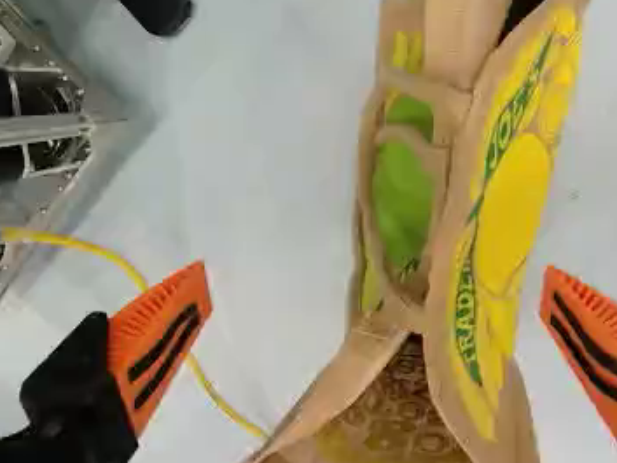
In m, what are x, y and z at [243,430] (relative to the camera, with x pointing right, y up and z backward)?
(-0.102, -0.330, -0.765)

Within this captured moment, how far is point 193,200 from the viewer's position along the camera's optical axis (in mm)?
649

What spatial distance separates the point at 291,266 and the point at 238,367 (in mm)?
208

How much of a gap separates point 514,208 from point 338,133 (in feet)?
0.819

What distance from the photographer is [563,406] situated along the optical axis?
554 millimetres

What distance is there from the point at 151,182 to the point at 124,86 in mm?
142

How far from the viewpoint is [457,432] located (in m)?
0.271

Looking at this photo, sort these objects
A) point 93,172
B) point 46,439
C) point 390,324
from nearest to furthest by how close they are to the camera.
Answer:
point 46,439 → point 390,324 → point 93,172

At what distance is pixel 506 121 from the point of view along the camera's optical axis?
296 millimetres

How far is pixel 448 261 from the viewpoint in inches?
10.17

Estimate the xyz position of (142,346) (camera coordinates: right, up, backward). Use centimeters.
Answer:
(-5.0, -3.5, -14.5)

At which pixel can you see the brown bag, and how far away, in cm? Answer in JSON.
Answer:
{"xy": [514, 214], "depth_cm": 38.5}

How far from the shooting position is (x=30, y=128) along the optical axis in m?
0.450

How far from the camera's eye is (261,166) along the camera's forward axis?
1.949ft

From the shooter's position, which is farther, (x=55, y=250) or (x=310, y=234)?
(x=55, y=250)

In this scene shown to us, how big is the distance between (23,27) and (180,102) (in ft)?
0.643

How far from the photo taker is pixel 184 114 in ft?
1.993

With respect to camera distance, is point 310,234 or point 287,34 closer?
point 287,34
